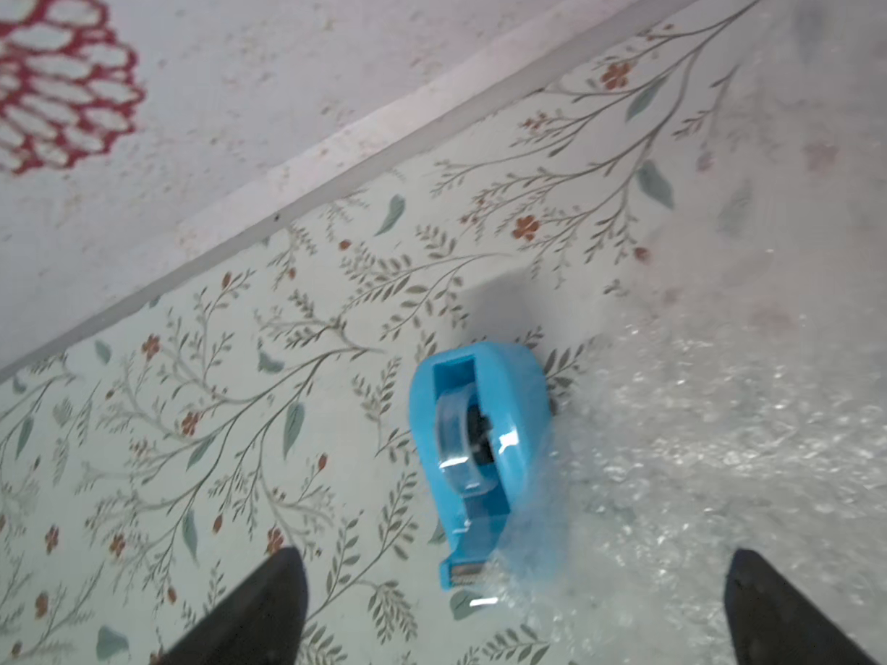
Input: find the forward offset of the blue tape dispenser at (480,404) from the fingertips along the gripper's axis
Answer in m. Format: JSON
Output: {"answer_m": 0.107}
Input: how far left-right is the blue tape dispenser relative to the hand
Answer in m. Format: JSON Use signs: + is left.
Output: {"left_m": 0.017}
